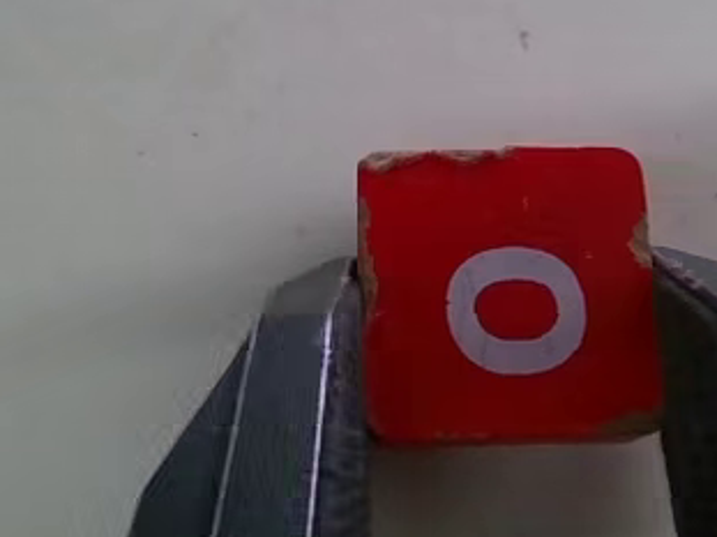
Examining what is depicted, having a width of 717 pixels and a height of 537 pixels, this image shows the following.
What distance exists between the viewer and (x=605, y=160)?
9.7cm

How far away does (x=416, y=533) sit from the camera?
0.104 meters

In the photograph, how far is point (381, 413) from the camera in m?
0.093

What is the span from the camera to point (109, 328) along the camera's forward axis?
4.40 inches

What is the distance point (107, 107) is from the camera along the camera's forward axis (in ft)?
0.398

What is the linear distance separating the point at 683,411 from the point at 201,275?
0.060 m

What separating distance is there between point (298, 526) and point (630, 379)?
43 millimetres

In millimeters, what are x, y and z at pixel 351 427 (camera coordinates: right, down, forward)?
(0, 14, 81)

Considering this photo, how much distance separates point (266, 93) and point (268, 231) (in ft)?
0.065

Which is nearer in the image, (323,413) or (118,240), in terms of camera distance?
(323,413)

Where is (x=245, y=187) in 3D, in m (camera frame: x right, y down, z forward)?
(-0.014, -0.010, 0.118)

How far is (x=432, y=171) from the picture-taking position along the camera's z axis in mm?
98

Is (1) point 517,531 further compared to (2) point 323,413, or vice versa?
(1) point 517,531

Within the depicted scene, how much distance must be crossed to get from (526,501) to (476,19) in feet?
0.214

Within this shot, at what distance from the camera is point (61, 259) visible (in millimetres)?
114

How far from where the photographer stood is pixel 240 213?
117 millimetres

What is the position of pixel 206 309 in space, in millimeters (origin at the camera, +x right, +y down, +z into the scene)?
(-18, 5, 113)

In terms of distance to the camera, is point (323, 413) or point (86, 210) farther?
point (86, 210)

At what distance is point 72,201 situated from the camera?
117 mm

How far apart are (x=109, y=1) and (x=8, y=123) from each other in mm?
22
